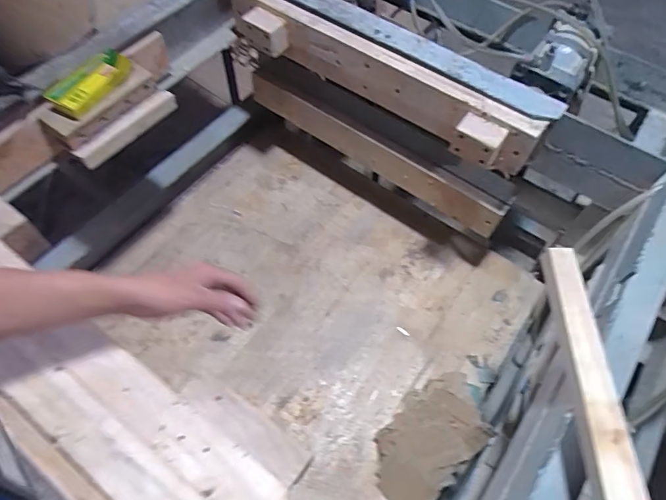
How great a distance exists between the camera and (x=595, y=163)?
2.769 feet

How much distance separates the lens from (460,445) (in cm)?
81.6

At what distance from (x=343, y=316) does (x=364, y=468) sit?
31.2cm

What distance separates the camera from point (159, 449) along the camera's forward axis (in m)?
0.48

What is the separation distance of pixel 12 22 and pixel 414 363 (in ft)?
3.12

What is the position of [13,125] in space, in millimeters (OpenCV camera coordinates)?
(-523, -204, 748)

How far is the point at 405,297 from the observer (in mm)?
1054

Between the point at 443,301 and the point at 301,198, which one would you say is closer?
the point at 443,301

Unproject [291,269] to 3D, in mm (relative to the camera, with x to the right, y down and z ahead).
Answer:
(-99, 47, 1102)

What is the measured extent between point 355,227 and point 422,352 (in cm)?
34.6

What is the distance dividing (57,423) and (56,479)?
0.06 meters

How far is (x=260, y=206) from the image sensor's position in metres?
1.18

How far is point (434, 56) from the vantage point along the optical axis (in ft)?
2.64

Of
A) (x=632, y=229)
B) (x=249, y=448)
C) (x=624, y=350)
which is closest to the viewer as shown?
(x=249, y=448)

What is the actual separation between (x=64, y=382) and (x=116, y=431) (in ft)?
0.29

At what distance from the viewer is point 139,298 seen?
0.47m

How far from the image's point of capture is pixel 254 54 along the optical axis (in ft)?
6.27

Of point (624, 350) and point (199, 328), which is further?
point (199, 328)

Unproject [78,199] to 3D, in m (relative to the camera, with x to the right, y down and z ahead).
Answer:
(-0.860, -0.172, 1.546)

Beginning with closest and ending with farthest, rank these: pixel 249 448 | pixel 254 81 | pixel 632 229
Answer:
1. pixel 249 448
2. pixel 632 229
3. pixel 254 81

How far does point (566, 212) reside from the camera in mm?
1017

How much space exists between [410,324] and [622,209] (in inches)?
18.31

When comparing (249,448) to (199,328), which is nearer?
(249,448)
